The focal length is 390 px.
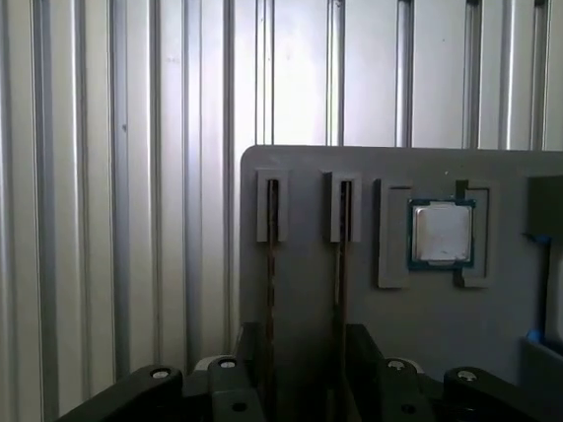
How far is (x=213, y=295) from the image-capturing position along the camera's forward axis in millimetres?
217

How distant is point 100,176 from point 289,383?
0.153 meters

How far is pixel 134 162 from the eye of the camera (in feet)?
0.694

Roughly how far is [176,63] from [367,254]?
5.77 inches

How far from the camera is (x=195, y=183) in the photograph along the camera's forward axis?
0.704 feet

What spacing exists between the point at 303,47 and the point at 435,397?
18.0 cm

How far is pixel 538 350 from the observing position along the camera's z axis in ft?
0.682

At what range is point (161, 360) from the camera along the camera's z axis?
8.56 inches

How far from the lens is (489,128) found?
223 millimetres

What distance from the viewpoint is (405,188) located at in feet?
0.676

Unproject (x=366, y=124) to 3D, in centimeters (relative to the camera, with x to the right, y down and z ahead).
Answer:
(4.7, -4.8, 21.8)

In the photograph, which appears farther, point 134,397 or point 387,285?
point 387,285

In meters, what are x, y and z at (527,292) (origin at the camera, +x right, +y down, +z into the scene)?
(0.139, 0.046, 0.220)

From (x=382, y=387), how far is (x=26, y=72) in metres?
0.229

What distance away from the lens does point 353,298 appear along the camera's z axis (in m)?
0.213

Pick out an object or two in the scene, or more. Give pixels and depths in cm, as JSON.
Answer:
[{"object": "square silver processor", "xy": [443, 234], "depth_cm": 20.4}, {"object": "grey holder", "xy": [305, 175], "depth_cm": 20.8}]

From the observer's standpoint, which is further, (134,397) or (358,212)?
(358,212)
